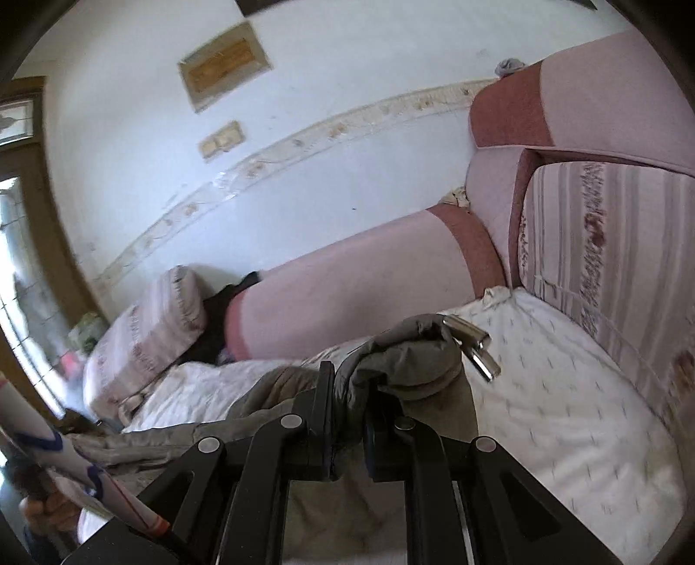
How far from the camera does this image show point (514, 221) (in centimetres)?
53.6

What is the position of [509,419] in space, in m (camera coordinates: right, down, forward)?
(0.251, 0.181, 0.316)

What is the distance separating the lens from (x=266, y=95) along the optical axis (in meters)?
0.68

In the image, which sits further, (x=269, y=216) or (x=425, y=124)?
(x=269, y=216)

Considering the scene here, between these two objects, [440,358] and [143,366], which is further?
[143,366]

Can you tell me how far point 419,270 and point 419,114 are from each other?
538 mm

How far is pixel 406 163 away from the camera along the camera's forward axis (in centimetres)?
76.4

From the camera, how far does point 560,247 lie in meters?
0.40

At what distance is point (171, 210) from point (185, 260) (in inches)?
8.48

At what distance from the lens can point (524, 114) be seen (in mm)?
401

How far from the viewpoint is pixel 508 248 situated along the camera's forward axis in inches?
22.35

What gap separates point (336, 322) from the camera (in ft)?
2.14

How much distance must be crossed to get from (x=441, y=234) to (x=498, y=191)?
0.21 meters

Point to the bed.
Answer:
(564, 412)

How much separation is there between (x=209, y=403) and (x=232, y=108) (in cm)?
95.8

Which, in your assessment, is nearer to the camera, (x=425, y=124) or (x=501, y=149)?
(x=501, y=149)

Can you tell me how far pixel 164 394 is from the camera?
714mm

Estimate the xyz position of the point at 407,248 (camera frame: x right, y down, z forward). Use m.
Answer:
(0.160, -0.128, 0.640)
